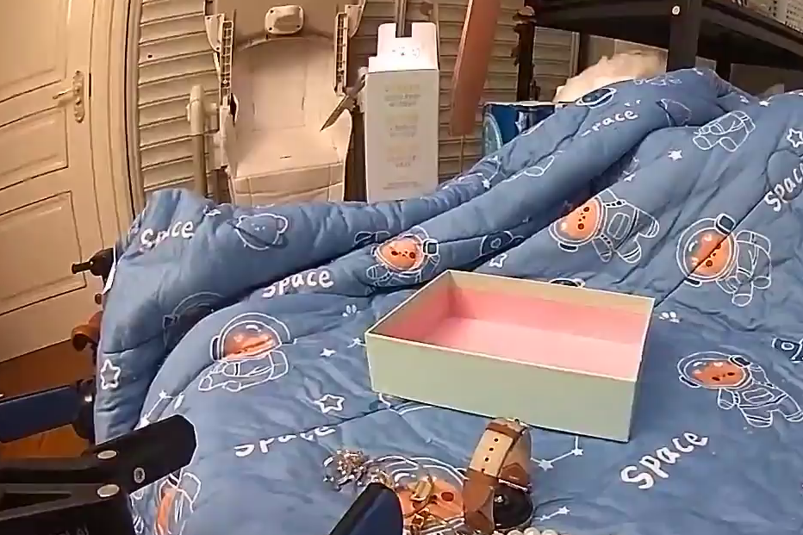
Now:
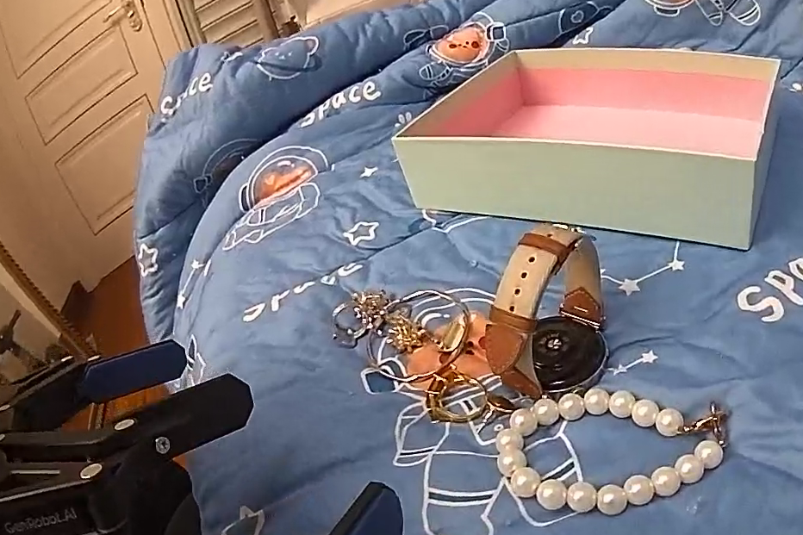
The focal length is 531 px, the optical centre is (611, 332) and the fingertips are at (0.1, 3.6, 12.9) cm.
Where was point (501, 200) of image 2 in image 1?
[441, 394]
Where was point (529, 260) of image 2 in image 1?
[494, 440]
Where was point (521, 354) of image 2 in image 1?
[487, 501]
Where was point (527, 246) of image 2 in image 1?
[492, 431]
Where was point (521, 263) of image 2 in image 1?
[489, 441]
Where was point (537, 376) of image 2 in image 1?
[493, 518]
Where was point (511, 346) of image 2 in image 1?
[481, 495]
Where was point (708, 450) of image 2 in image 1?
out of view
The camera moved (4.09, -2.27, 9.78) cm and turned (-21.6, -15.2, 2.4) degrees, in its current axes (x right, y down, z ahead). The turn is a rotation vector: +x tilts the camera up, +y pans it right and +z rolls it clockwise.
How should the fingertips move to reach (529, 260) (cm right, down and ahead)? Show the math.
In image 1: (494, 440)
Lens distortion: small
With the camera's turn undone = (494, 440) rotated by (21.6, 15.2, -2.4) degrees = (639, 238)
Disparity in x = 639 - 529 = 110 px
Pixels from centre = 639 - 611 = 28 px
Depth = (focal length * move right - pixels from centre * move ahead) / disparity = (531 * 4.09 - 28 * 9.78) / 110 = (2171.79 - 273.84) / 110 = 1897.95 / 110 = 17.3 cm
Right of the camera = (x - centre x) * depth / focal length = (529 - 611) * 17.3 / 531 = -2.7 cm
Down from the camera = (y - centre y) * depth / focal length = (260 - 332) * 17.3 / 531 = -2.3 cm
Offset = (right, down, depth) - fingertips = (-2.7, -2.3, 17.3) - (0.1, 3.6, 12.9) = (-2.8, -5.9, 4.4) cm
Between the fingers? no
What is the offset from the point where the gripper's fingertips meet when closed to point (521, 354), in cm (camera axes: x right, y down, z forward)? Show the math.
In image 1: (487, 501)
Lens distortion: small
With the camera's turn undone = (487, 501) rotated by (21.6, 15.2, -2.4) degrees = (636, 295)
Disparity in x = 636 - 521 = 115 px
Pixels from centre = 636 - 611 = 25 px
Depth = (focal length * move right - pixels from centre * move ahead) / disparity = (531 * 4.09 - 25 * 9.78) / 115 = (2171.79 - 244.5) / 115 = 1927.29 / 115 = 16.8 cm
Right of the camera = (x - centre x) * depth / focal length = (521 - 611) * 16.8 / 531 = -2.8 cm
Down from the camera = (y - centre y) * depth / focal length = (354 - 332) * 16.8 / 531 = 0.7 cm
Offset = (right, down, depth) - fingertips = (-2.8, 0.7, 16.8) - (0.1, 3.6, 12.9) = (-2.9, -2.9, 3.9) cm
Between the fingers? no
